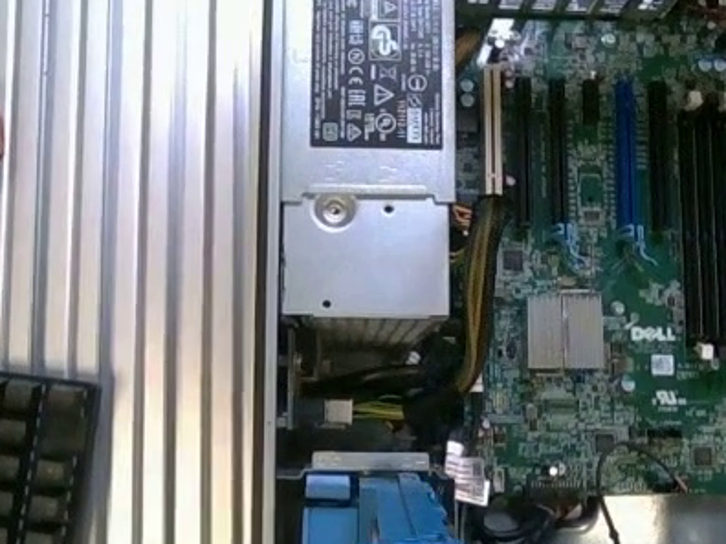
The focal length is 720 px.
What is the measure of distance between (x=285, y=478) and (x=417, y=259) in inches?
3.75

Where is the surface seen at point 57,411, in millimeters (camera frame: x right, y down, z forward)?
(-167, 76, 388)

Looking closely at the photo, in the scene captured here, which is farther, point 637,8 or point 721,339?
point 637,8

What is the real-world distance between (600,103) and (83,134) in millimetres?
312

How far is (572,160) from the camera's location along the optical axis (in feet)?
1.414

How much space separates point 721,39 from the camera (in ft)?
1.460

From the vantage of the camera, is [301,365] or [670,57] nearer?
[301,365]

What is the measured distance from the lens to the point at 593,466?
15.65 inches

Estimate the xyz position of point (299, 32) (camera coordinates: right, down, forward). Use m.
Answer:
(-0.024, -0.090, 0.283)

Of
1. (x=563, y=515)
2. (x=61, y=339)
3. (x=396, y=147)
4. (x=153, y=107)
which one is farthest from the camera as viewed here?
(x=153, y=107)

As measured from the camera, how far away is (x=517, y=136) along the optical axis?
1.398ft

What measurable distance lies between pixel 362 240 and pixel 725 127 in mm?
280

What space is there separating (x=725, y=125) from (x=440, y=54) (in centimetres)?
23.9

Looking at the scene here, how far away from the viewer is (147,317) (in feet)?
1.410

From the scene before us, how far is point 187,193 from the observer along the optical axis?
1.459 feet

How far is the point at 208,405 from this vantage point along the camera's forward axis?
0.421 m

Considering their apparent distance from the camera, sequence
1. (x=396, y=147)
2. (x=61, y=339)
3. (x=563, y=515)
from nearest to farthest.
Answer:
1. (x=396, y=147)
2. (x=563, y=515)
3. (x=61, y=339)

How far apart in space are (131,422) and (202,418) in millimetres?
42

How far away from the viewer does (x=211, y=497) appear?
41.1cm

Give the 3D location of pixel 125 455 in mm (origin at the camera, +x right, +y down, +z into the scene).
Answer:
(-139, 107, 414)

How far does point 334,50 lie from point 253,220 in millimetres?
177

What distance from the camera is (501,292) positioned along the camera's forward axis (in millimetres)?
415
